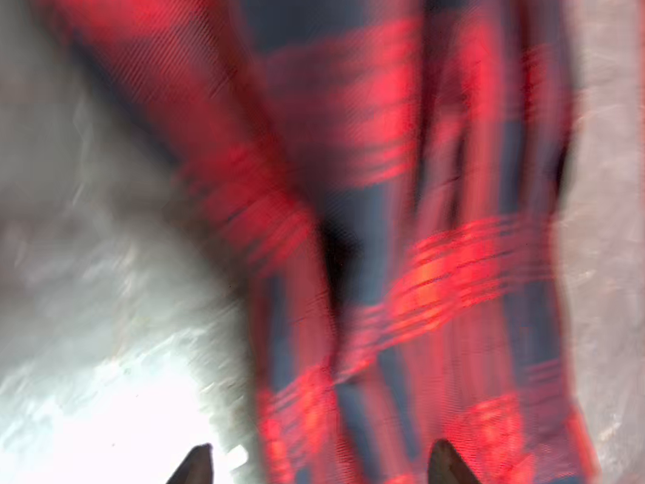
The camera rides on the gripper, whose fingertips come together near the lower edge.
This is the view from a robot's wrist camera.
How far is the cloth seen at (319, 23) in front of your fingers, counting only the direction they point? Answer in centimeters. A rough figure will do.
7
What move in the plane normal to the approach direction makes the tool tip face the cloth head-on? Answer in centimeters. A rough figure will do.
0 to the right, then 8 up
